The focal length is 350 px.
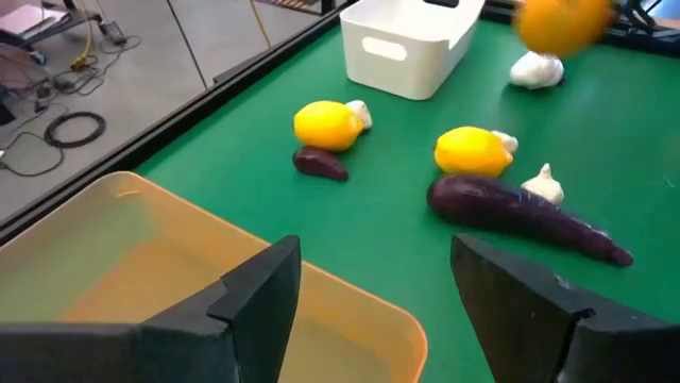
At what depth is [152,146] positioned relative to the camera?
1.252 ft

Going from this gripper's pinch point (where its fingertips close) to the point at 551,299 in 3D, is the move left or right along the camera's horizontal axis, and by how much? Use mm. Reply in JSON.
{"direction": "right", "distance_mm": 29}

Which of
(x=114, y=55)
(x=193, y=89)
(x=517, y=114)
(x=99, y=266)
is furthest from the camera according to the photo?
(x=114, y=55)

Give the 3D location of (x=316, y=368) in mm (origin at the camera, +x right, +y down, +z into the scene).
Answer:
(-18, 116, 232)

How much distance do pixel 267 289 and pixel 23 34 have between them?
3.941m

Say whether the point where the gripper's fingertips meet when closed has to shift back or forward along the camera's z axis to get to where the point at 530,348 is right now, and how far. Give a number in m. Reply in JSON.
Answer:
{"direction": "back", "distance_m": 0.042}

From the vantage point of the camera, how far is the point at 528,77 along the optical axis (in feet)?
1.468

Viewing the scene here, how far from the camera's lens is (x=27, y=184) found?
5.653 feet

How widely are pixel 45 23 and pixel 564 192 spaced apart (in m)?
3.973

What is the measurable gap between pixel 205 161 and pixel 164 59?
2.768 metres

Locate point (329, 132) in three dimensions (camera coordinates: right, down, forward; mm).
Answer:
(-13, -64, 348)

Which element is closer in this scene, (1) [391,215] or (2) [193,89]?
(1) [391,215]

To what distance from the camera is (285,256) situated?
8.8cm

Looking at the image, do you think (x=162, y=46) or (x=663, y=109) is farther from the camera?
(x=162, y=46)

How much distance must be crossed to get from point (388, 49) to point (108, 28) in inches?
139.68

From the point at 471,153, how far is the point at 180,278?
0.910 ft

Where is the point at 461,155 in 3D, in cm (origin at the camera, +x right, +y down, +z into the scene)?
(11.2, -3.8, 32.5)

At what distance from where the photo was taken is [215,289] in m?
0.069

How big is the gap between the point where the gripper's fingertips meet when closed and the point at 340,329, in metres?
0.155

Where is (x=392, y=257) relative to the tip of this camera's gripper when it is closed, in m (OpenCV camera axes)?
(0.032, 0.034, 0.183)

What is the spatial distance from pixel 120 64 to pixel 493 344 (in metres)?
3.226

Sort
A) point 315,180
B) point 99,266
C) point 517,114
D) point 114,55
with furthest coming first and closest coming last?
point 114,55
point 517,114
point 315,180
point 99,266

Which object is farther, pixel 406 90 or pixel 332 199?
pixel 406 90

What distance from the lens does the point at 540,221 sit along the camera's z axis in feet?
0.930

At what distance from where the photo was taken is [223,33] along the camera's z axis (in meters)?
2.942

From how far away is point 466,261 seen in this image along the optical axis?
0.308ft

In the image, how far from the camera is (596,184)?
35.0 cm
